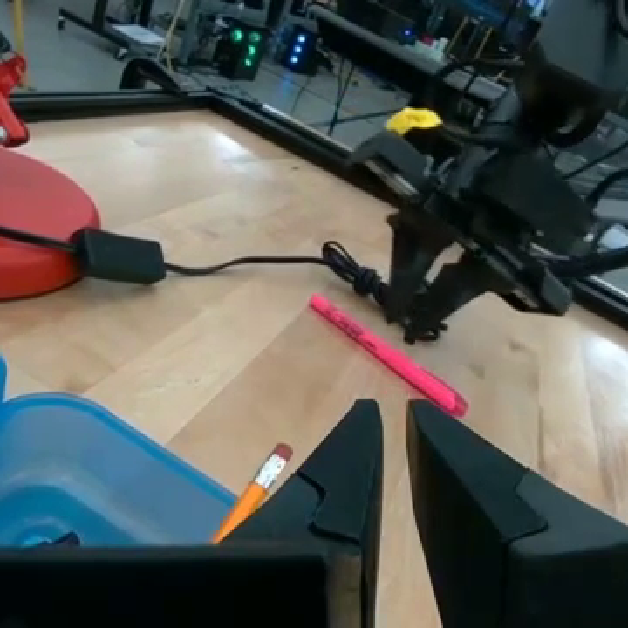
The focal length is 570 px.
1. Measuring in pixels up from the bottom edge of the photo, is the orange pencil at pixel x=264, y=477 at a lesser height than the pink marker at pixel x=398, y=363?
yes
2. If the orange pencil at pixel x=264, y=477 were in the middle of the frame, which direction, left or right, would the camera turn to put the pink marker at pixel x=398, y=363 there instead?
right
3. If you reflected this image in a mirror held along its bottom edge, would the reflection show the pink marker at pixel x=398, y=363 to the right or left of the orange pencil at pixel x=264, y=477?
right
